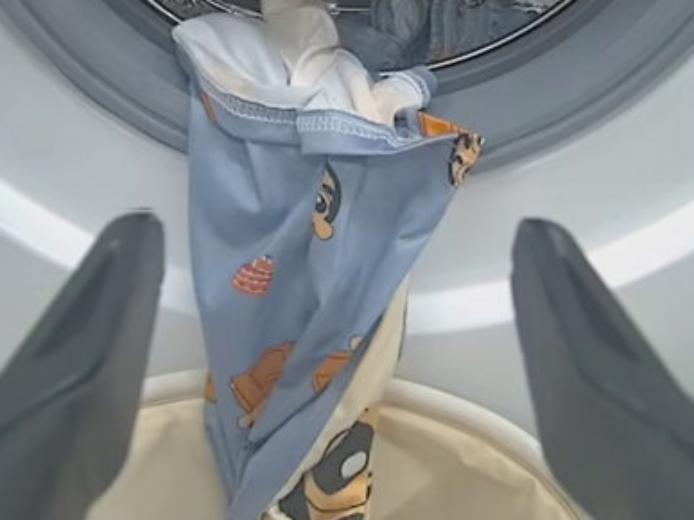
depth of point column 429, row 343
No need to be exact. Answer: around 453mm
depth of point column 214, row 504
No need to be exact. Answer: around 483mm
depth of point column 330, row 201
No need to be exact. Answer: around 373mm
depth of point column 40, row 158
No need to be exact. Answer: around 403mm
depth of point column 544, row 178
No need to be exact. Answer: around 408mm
